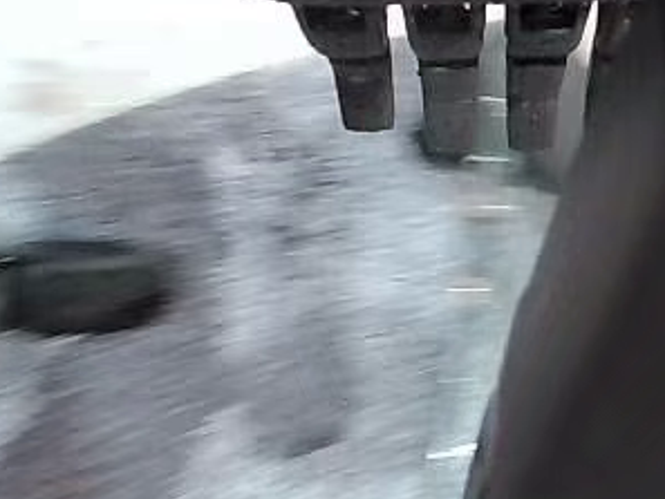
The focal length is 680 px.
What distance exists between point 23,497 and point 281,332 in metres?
0.20

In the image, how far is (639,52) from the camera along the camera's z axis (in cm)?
6.0

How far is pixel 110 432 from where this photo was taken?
1.860ft

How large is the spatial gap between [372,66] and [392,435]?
50.6 centimetres

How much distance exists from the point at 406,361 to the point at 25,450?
285 mm

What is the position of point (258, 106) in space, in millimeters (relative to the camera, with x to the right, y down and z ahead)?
(-59, -120, 585)

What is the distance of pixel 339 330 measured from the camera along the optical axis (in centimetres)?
59.6

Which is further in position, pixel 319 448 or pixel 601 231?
pixel 319 448

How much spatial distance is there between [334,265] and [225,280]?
0.09 metres

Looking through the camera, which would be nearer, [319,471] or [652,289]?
[652,289]

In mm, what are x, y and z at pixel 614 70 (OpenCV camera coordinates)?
(30, -19, 66)

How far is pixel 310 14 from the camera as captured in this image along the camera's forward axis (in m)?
0.11

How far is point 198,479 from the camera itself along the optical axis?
0.58 m

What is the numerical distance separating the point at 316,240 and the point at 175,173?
0.408ft

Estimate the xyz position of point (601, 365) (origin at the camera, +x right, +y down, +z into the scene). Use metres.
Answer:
(0.028, 0.012, 0.068)

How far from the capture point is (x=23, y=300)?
0.54 m

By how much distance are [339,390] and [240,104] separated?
0.834 feet

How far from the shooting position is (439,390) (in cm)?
60.9

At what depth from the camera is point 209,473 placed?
22.73 inches

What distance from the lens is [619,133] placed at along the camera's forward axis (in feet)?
0.21

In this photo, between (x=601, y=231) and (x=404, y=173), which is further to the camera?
(x=404, y=173)
